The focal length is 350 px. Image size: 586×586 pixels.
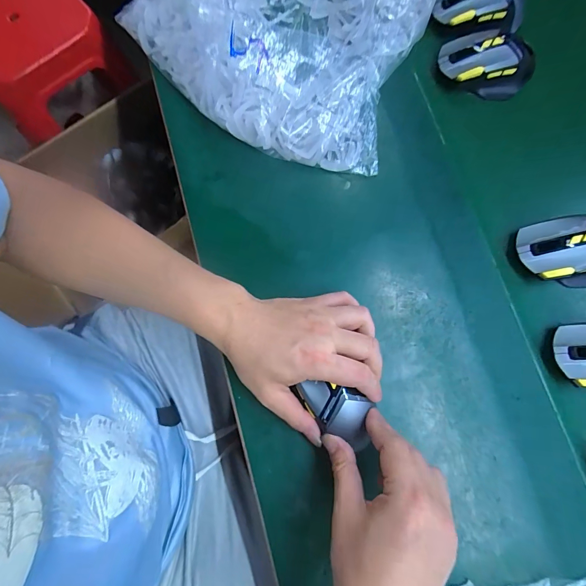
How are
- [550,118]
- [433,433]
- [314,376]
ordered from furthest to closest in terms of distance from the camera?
[550,118] → [433,433] → [314,376]

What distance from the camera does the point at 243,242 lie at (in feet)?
1.286

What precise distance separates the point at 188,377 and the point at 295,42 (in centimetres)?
39.6

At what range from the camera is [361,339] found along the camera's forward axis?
309 mm

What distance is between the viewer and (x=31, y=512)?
0.203 meters

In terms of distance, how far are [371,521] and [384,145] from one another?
0.364 meters

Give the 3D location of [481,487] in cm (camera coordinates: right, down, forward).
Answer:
(17.8, 18.4, 32.9)

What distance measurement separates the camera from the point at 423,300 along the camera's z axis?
0.360 meters

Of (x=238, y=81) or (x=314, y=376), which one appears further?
(x=238, y=81)

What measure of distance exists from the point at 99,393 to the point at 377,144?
38.4cm

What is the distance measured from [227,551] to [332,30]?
63.3 centimetres

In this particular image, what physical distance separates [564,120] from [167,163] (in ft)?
2.930

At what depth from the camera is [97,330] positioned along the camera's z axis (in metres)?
0.435

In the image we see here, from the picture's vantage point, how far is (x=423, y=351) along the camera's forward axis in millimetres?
352

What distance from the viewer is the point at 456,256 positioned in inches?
14.78

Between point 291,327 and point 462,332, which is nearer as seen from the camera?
point 291,327

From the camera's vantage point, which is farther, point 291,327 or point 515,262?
point 515,262

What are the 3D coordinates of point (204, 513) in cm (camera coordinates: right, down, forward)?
(-10.4, 25.9, 40.8)

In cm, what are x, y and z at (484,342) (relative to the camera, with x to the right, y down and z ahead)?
(19.7, 5.1, 35.7)

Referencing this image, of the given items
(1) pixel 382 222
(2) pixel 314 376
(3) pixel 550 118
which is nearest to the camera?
(2) pixel 314 376

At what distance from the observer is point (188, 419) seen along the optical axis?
1.416ft

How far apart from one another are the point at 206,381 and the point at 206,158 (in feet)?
0.905

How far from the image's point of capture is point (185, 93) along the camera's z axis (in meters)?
0.400
